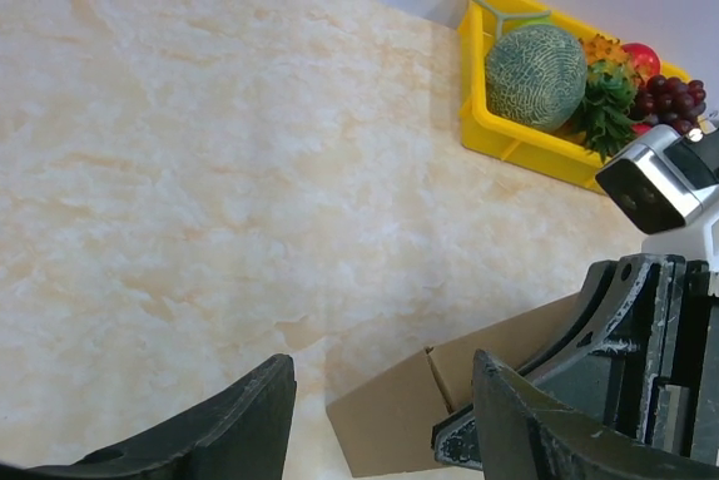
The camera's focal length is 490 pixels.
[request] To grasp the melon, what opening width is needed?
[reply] 11.4 cm
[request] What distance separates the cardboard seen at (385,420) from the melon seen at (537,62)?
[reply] 41.6 cm
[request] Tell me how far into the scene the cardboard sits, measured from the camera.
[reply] 30.9 cm
